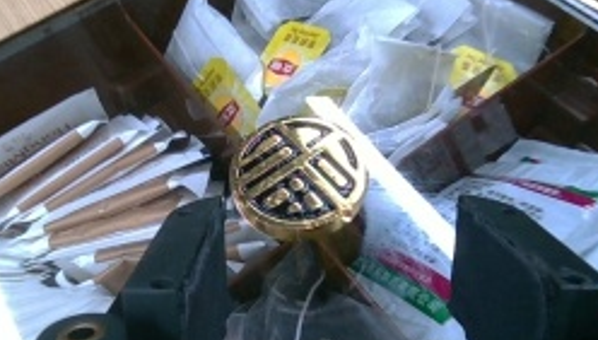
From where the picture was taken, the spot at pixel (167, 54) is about nine inches away.
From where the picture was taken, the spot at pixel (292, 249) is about six inches away.
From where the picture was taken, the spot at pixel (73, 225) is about seven inches away.
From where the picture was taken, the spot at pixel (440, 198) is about seven inches away.
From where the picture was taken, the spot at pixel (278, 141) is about five inches away.
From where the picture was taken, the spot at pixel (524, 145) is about eight inches away.
